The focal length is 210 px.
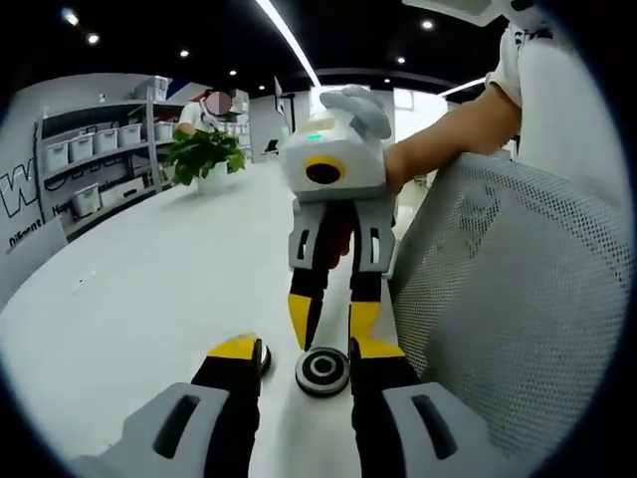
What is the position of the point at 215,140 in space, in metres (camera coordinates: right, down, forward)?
(-0.388, -0.398, 0.695)

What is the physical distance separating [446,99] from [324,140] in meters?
6.64

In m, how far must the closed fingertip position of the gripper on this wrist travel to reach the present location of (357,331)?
0.04

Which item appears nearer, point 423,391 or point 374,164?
point 423,391

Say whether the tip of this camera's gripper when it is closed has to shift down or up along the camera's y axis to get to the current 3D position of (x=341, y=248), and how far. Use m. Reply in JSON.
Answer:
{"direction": "up", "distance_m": 0.053}

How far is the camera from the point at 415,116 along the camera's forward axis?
172.82 inches

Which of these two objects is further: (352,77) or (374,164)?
(352,77)

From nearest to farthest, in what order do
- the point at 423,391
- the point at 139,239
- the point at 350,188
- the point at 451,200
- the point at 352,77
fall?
1. the point at 423,391
2. the point at 350,188
3. the point at 451,200
4. the point at 139,239
5. the point at 352,77

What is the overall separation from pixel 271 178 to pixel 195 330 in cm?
88.6

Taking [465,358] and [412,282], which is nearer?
[465,358]

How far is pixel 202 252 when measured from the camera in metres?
0.34

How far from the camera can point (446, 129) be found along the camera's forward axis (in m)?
0.20

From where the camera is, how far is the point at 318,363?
14.2cm

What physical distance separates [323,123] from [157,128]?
2.82 m

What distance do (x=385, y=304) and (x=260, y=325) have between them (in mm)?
139

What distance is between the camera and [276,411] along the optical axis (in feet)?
0.39

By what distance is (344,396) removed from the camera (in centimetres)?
13.0

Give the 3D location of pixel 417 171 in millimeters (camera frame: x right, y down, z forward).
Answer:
(130, -89, 234)

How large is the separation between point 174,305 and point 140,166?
2.89 m

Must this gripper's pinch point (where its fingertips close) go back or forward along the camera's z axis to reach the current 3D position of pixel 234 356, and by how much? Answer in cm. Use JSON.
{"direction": "back", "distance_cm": 3.0}

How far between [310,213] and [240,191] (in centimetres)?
67.4

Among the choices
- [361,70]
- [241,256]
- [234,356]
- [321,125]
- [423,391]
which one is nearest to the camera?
[423,391]

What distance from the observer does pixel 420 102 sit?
13.736ft

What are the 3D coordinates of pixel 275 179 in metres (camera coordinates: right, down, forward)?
(-0.180, -0.288, 0.929)

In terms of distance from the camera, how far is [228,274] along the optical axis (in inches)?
11.22

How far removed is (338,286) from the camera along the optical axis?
256mm

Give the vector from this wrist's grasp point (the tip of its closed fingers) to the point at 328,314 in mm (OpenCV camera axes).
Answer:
(12, 17, 99)
